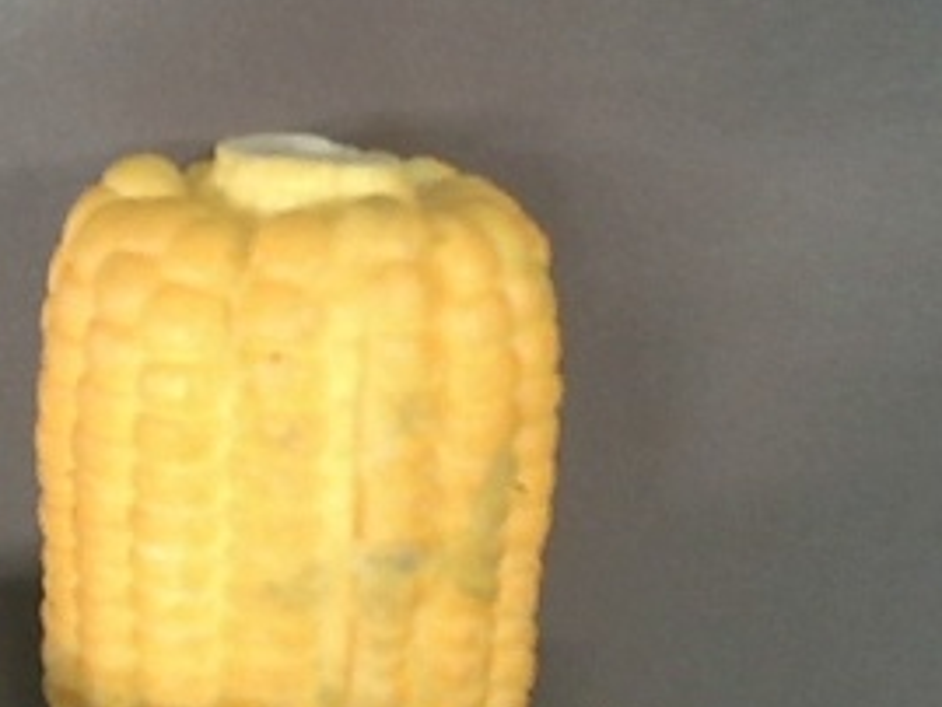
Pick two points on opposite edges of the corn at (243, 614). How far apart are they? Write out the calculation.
Physical size ≈ 4.7 cm
Endpoints: (43, 614), (534, 614)
Size in pixels = 534 - 43 = 491 px
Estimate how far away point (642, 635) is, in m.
0.17
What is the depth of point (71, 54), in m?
0.15
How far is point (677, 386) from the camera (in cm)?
16.2
